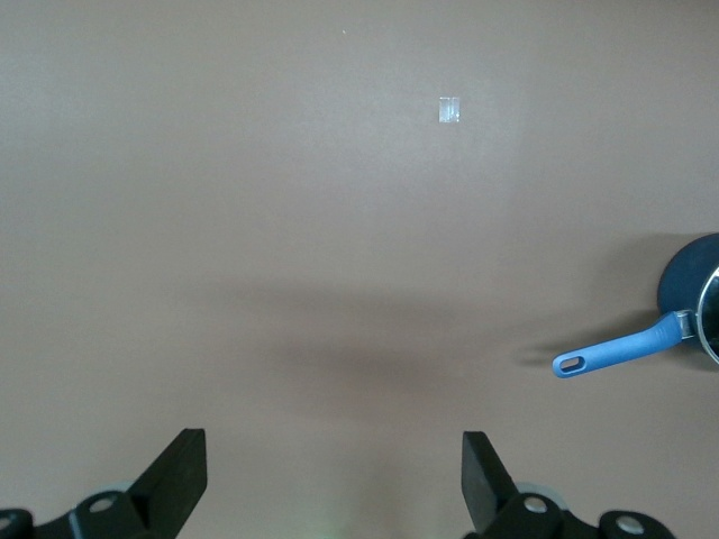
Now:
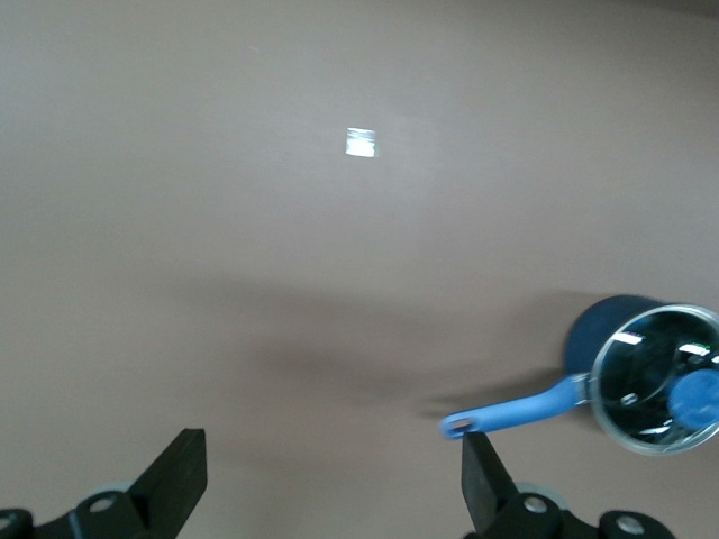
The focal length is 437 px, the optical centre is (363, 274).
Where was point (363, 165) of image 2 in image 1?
[451, 132]
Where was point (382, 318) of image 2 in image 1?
[479, 274]
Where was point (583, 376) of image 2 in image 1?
[684, 313]
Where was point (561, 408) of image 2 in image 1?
[665, 343]
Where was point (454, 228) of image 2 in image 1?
[543, 183]
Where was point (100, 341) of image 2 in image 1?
[224, 316]
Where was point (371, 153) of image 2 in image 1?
[457, 119]
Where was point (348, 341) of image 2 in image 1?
[448, 299]
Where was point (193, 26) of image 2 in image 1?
[287, 18]
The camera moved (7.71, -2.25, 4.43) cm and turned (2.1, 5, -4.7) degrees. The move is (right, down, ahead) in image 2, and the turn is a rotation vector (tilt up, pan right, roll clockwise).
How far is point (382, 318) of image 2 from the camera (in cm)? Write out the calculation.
Same point in image 1: (479, 274)
Lens distortion: small
Corrected for the turn = (479, 274) rotated by (-2.1, -5, 4.7) degrees = (438, 298)
Parallax in x = 438 - 382 = 56 px
Pixels from centre = 438 - 363 = 75 px
Depth = (focal length · move right - pixels from centre · move ahead) / parallax = (437 · 7.71 - 75 · 4.43) / 56 = (3369.27 - 332.25) / 56 = 3037.02 / 56 = 54.2 cm
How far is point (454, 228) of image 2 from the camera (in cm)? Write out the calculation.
Same point in image 1: (543, 183)
Lens distortion: small
Corrected for the turn = (543, 183) rotated by (-2.1, -5, 4.7) degrees = (505, 215)
Parallax in x = 505 - 454 = 51 px
Pixels from centre = 505 - 363 = 142 px
Depth = (focal length · move right - pixels from centre · move ahead) / parallax = (437 · 7.71 - 142 · 4.43) / 51 = (3369.27 - 629.06) / 51 = 2740.21 / 51 = 53.7 cm
